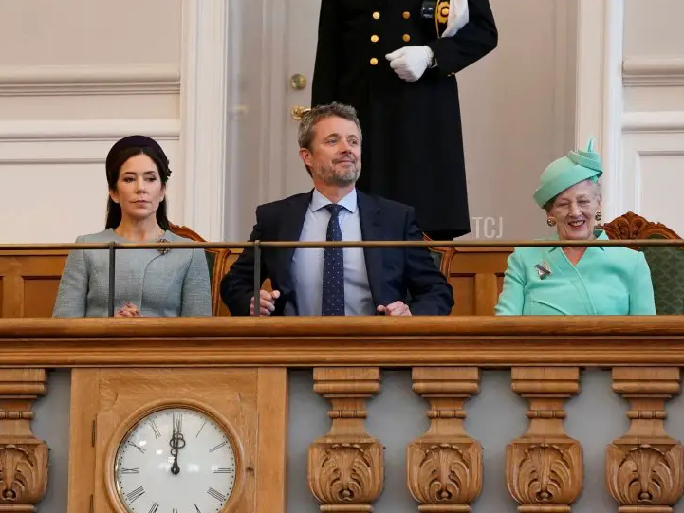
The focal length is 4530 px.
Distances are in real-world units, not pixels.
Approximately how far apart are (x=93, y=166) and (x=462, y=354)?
5816 millimetres

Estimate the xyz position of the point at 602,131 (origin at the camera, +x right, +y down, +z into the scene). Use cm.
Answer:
(89, -43, 1541)

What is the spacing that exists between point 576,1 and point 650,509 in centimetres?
641

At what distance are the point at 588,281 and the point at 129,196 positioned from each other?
1263 millimetres

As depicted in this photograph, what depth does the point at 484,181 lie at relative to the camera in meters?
16.3

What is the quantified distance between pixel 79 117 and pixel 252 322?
19.1 ft

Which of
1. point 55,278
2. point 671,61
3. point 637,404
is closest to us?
point 637,404

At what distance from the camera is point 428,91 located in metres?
14.2

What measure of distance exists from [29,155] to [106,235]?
440cm

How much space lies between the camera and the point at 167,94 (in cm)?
1597

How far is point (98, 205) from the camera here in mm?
15834

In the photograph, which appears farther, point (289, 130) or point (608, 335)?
point (289, 130)

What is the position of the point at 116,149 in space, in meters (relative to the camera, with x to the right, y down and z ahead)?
(-0.58, -0.27, 11.58)

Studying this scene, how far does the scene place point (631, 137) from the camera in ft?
50.7

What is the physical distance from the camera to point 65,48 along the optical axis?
16.1m

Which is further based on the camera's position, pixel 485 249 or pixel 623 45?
pixel 623 45

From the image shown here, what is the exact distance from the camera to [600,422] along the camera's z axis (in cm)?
1012

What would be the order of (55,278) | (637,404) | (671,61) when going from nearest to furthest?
(637,404)
(55,278)
(671,61)

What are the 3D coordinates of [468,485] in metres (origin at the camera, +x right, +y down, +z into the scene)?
(0.28, 0.51, 10.08)

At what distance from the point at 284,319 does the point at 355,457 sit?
14.1 inches

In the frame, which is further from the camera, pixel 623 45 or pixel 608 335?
pixel 623 45

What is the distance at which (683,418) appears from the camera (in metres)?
10.1

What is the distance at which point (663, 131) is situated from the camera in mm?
15418
